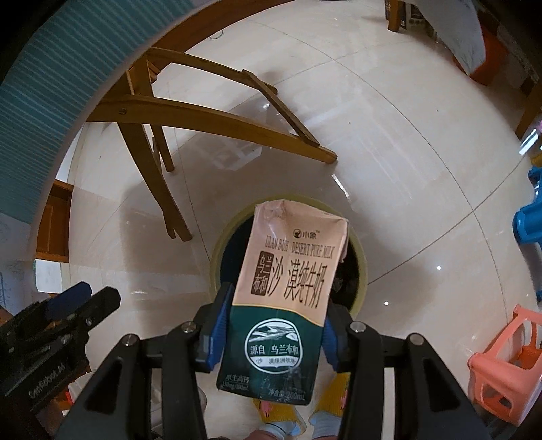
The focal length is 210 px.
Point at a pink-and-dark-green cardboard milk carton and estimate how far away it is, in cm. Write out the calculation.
Pixel: (285, 298)
Edges: (234, 291), (326, 311)
Size in pixels = sqrt((326 - 234)^2 + (311 - 291)^2) = 94 px
Real size: about 4.3 cm
Depth = focal length * real size / size in pixels = 210 * 4.3 / 94 = 9.6 cm
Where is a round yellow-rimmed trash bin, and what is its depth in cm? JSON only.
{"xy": [361, 271], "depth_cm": 24.8}
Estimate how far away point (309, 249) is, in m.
0.097
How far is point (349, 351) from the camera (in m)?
0.066
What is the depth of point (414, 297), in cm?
40.3
